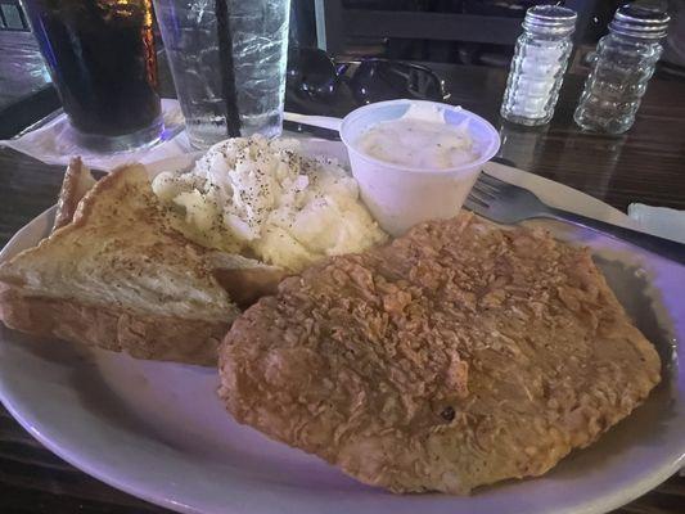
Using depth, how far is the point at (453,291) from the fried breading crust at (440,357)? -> I'd say 0.041 metres.
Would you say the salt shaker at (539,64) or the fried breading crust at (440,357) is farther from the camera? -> It would be the salt shaker.
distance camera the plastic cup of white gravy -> Approximately 0.443 metres.
